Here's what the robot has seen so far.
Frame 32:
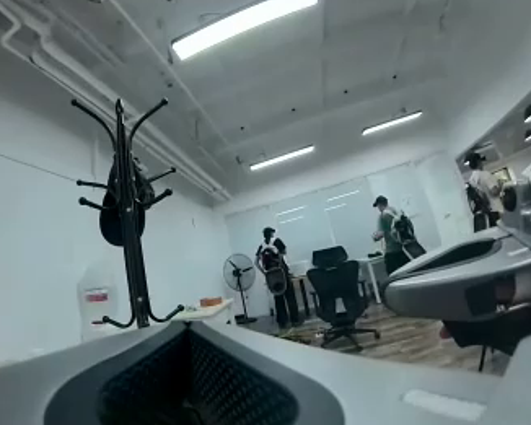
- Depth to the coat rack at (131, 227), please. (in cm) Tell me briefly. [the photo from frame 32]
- Maybe 57 cm.
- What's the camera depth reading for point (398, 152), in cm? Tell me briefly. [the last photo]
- Somewhere near 521 cm.
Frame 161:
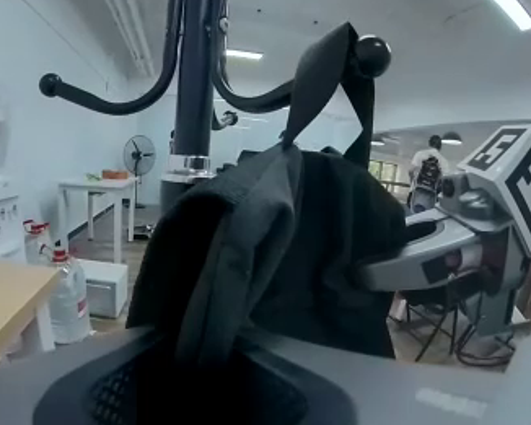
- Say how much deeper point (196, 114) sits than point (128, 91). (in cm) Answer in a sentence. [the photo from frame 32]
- I'd say 135 cm.
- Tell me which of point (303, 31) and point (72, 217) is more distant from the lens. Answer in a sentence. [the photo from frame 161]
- Point (303, 31) lies farther out.
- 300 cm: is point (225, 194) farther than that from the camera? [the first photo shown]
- Yep.
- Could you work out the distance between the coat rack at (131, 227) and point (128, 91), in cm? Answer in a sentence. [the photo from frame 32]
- The distance is about 262 cm.
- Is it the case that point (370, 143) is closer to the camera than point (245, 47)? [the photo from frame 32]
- Nope.
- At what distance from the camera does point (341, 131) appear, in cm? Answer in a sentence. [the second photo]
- It's about 558 cm away.
